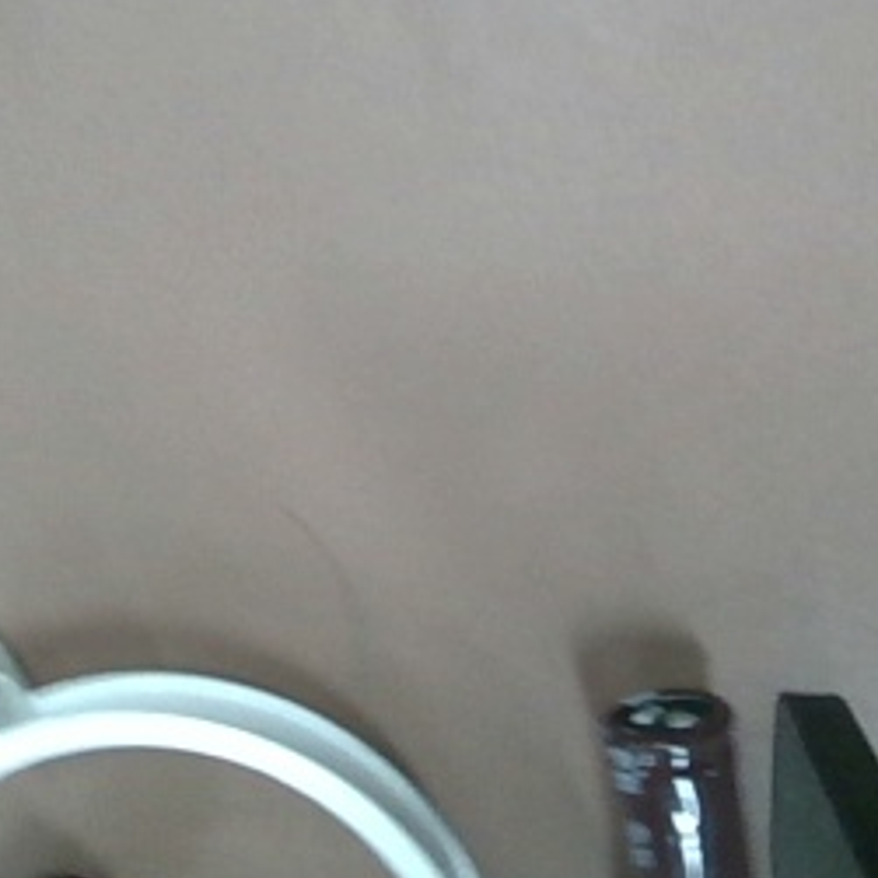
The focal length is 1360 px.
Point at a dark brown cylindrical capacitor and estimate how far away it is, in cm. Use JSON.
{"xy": [669, 743], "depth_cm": 29.5}
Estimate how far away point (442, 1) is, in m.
0.311
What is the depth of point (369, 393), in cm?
32.0
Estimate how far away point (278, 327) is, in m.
0.321
